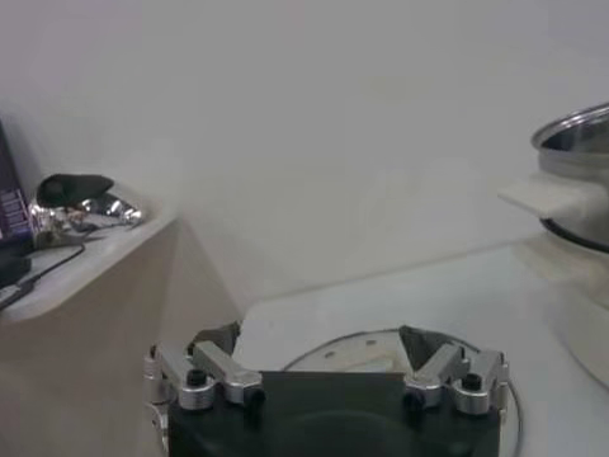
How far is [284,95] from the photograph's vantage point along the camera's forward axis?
26.14 inches

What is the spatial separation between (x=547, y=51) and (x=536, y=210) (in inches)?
16.86

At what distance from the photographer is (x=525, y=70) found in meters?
0.61

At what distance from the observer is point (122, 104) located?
2.289ft

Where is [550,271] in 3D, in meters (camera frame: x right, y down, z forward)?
(0.200, 0.035, 0.336)

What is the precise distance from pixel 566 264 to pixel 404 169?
372 mm

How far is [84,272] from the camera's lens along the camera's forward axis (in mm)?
482

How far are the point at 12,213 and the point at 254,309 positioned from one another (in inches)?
17.97

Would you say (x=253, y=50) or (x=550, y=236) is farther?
(x=253, y=50)

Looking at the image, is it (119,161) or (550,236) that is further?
(119,161)

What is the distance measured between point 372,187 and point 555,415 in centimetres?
41.6

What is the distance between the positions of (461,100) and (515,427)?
1.516 ft

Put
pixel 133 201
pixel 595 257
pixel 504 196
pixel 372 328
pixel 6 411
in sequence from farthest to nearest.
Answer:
pixel 6 411 → pixel 133 201 → pixel 372 328 → pixel 504 196 → pixel 595 257

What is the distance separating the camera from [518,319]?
505 mm

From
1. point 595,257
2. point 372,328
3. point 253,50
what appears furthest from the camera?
point 253,50

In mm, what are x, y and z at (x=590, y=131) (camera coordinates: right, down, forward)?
(295, -100, 425)

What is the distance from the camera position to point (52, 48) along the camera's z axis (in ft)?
2.24

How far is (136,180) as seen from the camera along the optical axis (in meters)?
0.73

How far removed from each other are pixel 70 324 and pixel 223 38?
2.059 ft

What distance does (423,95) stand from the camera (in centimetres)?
64.1

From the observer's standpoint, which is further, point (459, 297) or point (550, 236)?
point (459, 297)

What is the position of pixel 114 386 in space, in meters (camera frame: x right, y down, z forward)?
(-0.400, 0.333, 0.875)

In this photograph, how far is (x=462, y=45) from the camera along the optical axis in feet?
2.01
